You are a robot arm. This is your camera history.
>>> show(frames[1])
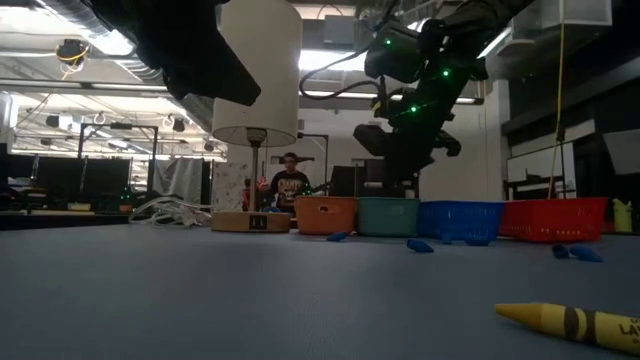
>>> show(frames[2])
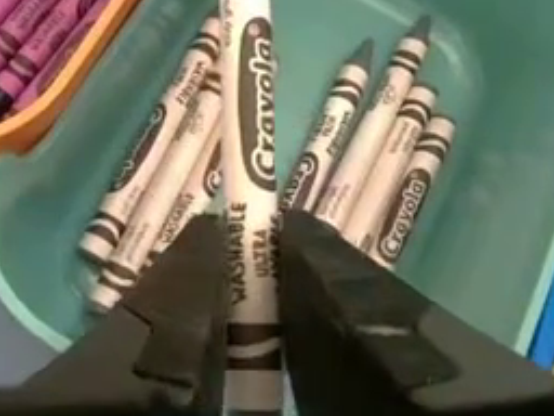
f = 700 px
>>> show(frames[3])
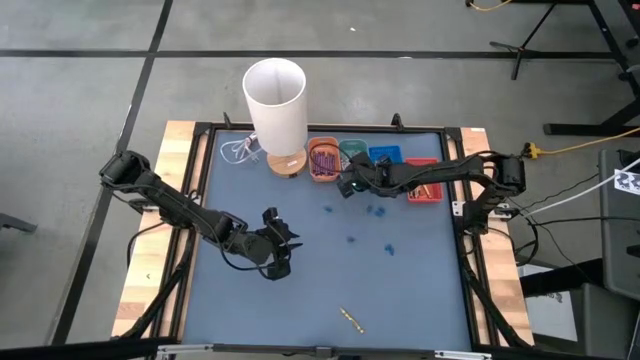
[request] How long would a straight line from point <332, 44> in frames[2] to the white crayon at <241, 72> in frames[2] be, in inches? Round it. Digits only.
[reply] 4
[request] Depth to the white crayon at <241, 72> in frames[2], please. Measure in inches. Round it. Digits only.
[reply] 4
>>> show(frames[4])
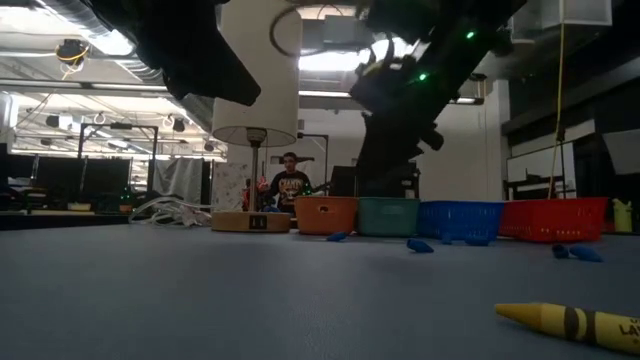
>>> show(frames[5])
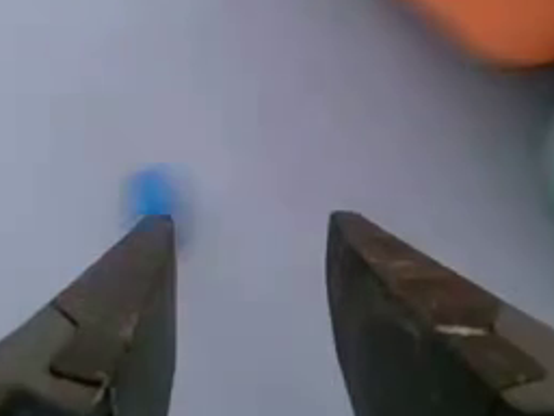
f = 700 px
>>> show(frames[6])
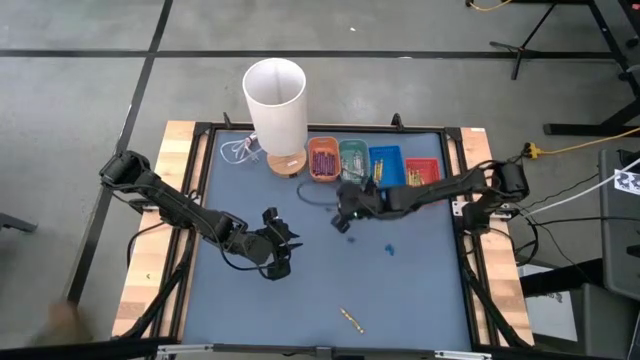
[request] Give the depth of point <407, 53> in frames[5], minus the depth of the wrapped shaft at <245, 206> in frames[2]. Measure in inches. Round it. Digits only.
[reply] 4
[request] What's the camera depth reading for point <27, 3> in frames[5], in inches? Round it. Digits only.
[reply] 8
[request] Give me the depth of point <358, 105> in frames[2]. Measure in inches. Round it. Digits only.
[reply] 8
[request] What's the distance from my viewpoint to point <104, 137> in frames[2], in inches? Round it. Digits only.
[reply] 7
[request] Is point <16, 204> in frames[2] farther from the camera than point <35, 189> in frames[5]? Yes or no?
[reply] No
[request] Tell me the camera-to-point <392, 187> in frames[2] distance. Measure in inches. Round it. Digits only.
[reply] 8
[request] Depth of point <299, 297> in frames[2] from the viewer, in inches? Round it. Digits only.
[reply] 4
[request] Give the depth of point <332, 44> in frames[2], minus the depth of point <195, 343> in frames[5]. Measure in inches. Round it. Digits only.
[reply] 1
